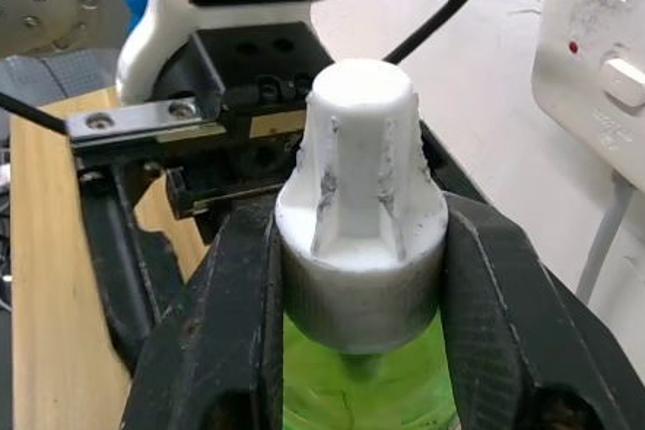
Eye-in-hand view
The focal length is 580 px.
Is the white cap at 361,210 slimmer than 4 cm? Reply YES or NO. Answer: YES
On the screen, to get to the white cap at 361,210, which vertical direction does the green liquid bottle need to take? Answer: up
